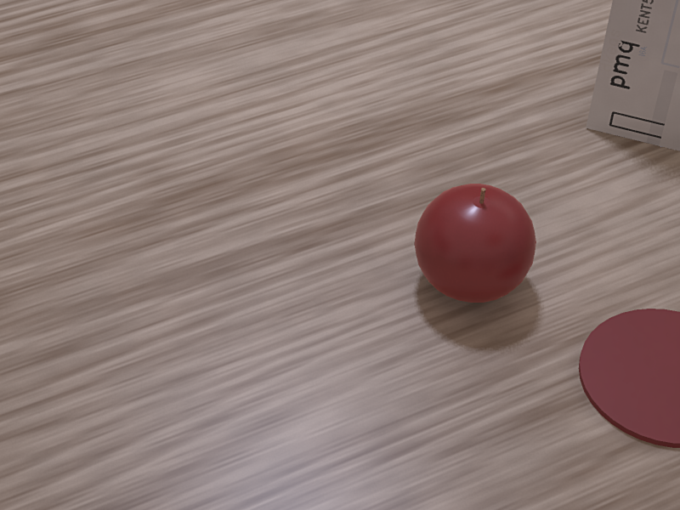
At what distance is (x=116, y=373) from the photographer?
89.1 centimetres

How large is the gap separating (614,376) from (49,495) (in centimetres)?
32.4

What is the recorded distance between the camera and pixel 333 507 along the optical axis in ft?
2.734

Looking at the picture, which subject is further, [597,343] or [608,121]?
[608,121]

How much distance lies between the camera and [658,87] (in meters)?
1.025

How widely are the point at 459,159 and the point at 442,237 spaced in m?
0.143

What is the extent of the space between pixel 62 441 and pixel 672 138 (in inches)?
17.95

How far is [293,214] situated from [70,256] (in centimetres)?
14.2

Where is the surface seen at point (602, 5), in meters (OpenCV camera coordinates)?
(0.194, -0.185, 1.169)

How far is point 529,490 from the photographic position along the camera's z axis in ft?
2.782

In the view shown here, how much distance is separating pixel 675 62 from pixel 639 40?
2.7cm

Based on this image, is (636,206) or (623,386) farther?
(636,206)

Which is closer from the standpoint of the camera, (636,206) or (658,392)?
(658,392)

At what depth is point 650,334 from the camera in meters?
0.929

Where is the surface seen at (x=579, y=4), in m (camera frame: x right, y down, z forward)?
(0.177, -0.186, 1.169)

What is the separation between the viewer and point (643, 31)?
100.1 cm

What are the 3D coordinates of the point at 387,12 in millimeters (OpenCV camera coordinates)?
(34, -177, 1149)

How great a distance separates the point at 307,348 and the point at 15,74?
1.035 feet

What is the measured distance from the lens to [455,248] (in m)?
0.902

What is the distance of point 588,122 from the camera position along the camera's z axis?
3.486 ft

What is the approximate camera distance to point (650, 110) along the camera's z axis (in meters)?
1.040
